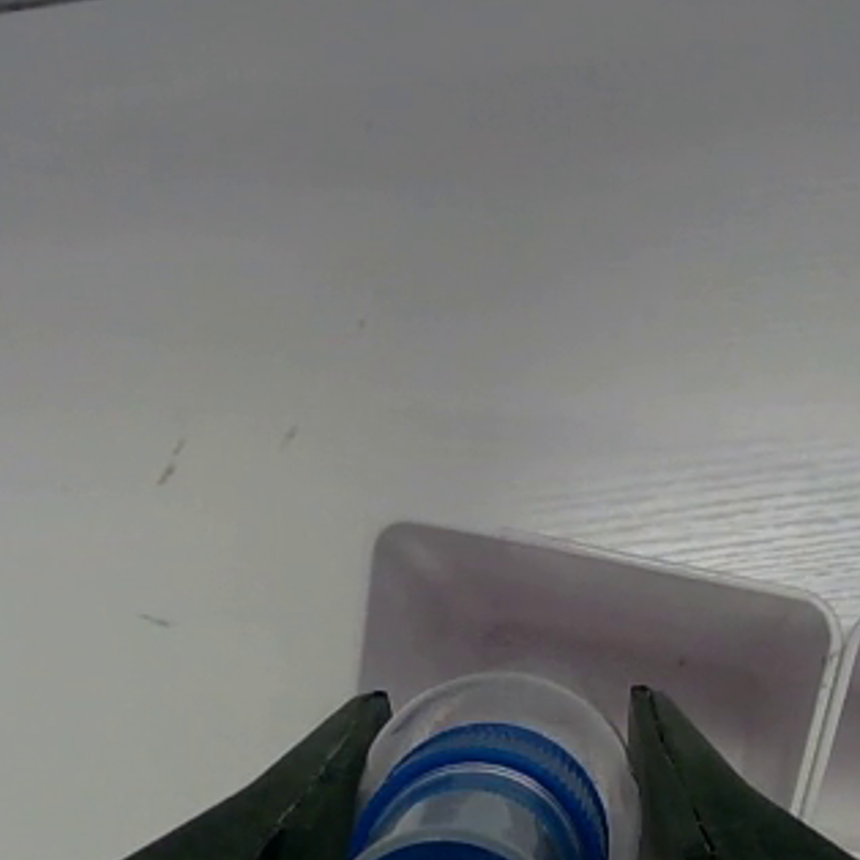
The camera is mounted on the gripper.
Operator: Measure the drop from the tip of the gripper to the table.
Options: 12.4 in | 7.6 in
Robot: 7.6 in
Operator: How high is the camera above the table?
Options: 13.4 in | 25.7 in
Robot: 13.4 in
